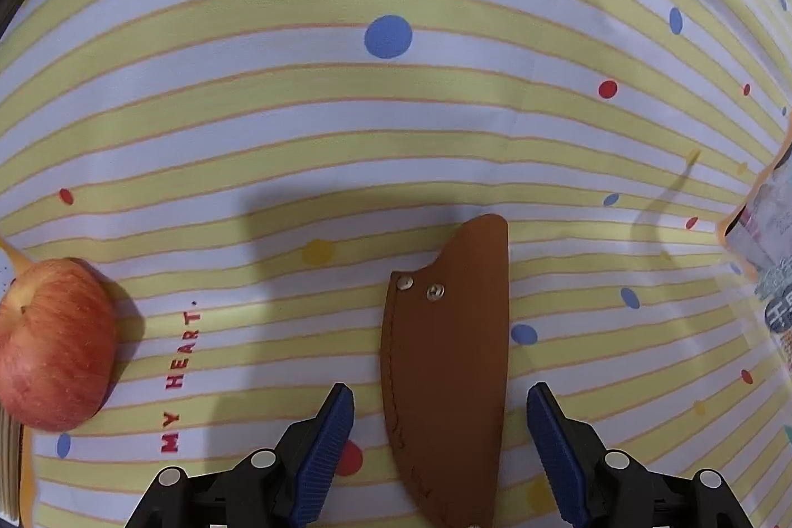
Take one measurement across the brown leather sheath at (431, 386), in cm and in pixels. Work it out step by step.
Actual size ≈ 4.7 cm
Edge pixels: (381, 384), (505, 390)
Size in the image = √((505 - 381)² + (390 - 384)²) = 124 px
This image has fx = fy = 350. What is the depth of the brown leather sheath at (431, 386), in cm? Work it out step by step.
Distance from the camera = focal length · actual size / size in the image = 350 · 4.7 / 124 = 13.3 cm
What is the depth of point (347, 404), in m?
0.110
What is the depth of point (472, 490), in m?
0.103
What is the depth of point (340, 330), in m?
0.144
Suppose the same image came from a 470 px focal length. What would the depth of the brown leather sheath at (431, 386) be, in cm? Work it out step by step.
Distance from the camera = focal length · actual size / size in the image = 470 · 4.7 / 124 = 17.8 cm
